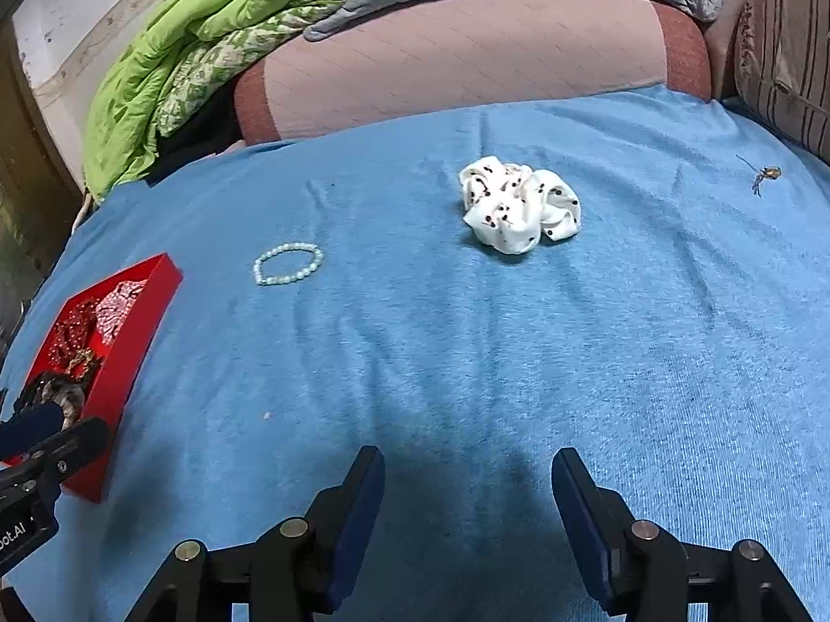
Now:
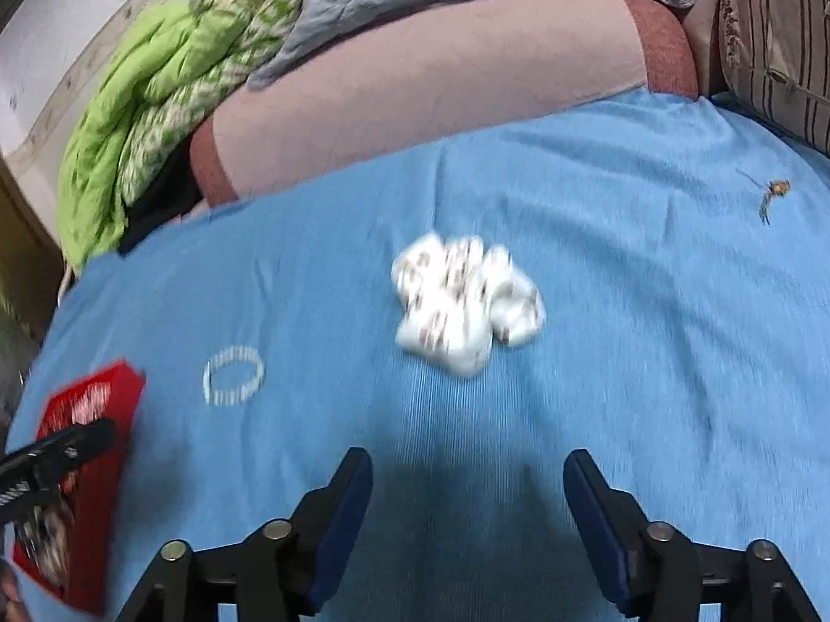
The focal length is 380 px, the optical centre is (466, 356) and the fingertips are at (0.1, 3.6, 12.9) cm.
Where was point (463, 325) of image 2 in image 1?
[523, 212]
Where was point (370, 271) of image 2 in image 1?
[425, 189]
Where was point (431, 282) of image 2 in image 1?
[495, 184]
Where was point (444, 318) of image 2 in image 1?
[506, 209]
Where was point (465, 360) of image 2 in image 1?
[521, 242]
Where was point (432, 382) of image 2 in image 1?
[486, 262]
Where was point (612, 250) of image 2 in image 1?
[632, 191]
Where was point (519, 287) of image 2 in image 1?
[566, 192]
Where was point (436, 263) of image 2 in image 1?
[498, 172]
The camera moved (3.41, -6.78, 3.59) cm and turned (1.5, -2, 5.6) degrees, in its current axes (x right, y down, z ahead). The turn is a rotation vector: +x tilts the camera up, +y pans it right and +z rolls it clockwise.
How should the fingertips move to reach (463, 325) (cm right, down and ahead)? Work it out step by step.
Match in image 1: (523, 212)
Lens distortion: too large to triangulate
Depth by eye ≈ 17.4 cm
Right of the camera = (x - centre x) * depth / focal length = (463 - 466) * 17.4 / 380 = -0.1 cm
Down from the camera = (y - centre y) * depth / focal length = (325 - 356) * 17.4 / 380 = -1.4 cm
From the fingertips = (right, down, depth) - fingertips = (-0.1, -1.4, 17.4) - (0.1, 3.6, 12.9) = (-0.2, -5.0, 4.5) cm
If I closed now, would that point be between the fingertips? no
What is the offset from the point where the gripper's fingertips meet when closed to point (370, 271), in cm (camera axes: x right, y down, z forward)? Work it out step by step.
Match in image 1: (425, 189)
Lens distortion: too large to triangulate
Depth by eye ≈ 27.3 cm
Right of the camera ≈ -7.2 cm
Down from the camera ≈ -6.4 cm
From the fingertips = (right, down, depth) - fingertips = (-7.2, -6.4, 27.3) - (0.1, 3.6, 12.9) = (-7.3, -10.0, 14.4) cm
If I closed now, would that point be between the fingertips? no
